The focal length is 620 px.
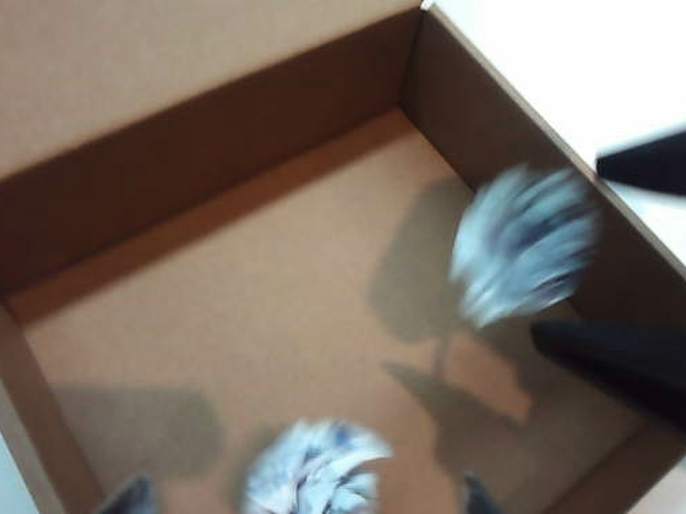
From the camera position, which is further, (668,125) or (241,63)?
(668,125)

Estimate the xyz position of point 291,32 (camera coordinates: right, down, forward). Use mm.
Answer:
(-20, -87, 241)

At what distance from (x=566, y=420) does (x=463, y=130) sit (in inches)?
5.12

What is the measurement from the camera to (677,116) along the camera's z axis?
0.326 meters

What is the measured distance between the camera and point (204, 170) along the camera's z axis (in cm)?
25.5

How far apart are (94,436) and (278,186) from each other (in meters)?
0.124

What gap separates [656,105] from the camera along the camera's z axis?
0.327 m

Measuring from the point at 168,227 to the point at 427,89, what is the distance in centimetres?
13.1

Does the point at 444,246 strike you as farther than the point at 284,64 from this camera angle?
Yes

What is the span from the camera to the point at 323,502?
0.647ft

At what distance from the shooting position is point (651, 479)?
0.202 m

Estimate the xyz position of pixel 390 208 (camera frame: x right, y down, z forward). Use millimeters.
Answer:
(21, -22, 280)

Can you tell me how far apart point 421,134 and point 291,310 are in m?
0.111

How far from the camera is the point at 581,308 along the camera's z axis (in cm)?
26.6

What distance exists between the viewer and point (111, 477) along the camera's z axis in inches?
8.73

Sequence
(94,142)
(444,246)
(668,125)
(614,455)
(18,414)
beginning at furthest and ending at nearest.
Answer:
(668,125), (444,246), (614,455), (94,142), (18,414)

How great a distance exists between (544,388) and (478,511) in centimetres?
17.6

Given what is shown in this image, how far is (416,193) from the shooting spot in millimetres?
285

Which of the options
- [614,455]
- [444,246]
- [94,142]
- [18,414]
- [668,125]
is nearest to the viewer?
[18,414]

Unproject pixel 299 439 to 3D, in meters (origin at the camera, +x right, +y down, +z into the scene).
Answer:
(-0.015, 0.065, 0.224)

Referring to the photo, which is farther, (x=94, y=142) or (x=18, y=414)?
(x=94, y=142)

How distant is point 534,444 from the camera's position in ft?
0.792

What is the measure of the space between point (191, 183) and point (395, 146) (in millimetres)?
97
